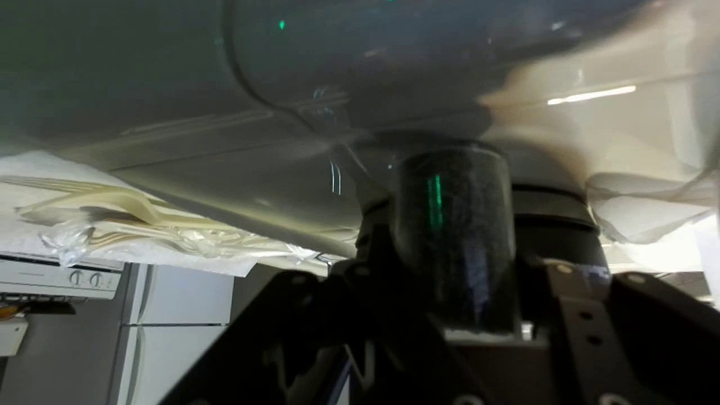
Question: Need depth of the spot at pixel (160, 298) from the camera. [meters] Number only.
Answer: 2.142

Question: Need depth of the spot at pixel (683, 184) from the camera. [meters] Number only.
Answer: 0.206

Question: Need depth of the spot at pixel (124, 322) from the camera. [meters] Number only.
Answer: 1.974

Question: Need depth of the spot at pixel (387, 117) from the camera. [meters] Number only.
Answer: 0.138

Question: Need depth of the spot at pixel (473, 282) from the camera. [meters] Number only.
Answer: 0.124

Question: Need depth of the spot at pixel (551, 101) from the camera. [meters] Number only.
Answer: 0.129

